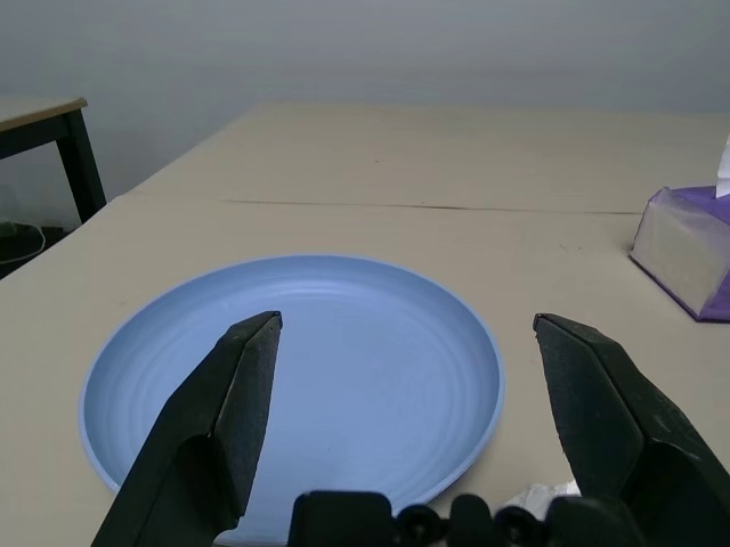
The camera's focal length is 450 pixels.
Relative to the camera, is the blue plate at (295, 388) farther off than point (283, 511)?
Yes
If you measured straight from point (282, 261) to the blue plate at (295, 388) with a ruler, what would you get? Answer in cm.
10.2 centimeters
Depth to point (183, 455), please. Answer in cm.
7.3 centimeters
